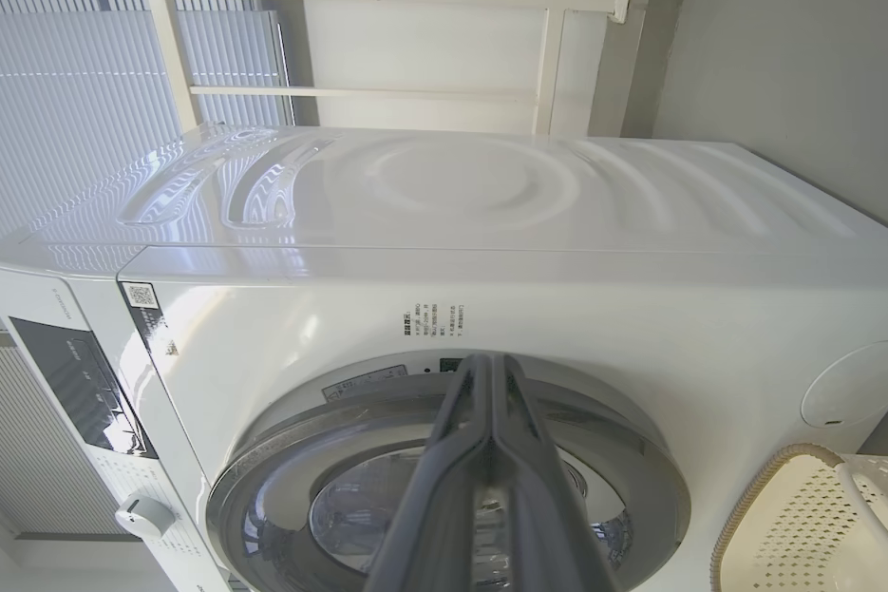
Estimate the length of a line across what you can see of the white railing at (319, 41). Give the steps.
Real size ≈ 78.6 cm
Edge pixels: (158, 41), (560, 41)
Apparent size = 560 - 158 = 402 px
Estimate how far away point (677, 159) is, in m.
0.577
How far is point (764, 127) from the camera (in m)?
0.626
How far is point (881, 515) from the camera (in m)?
0.332
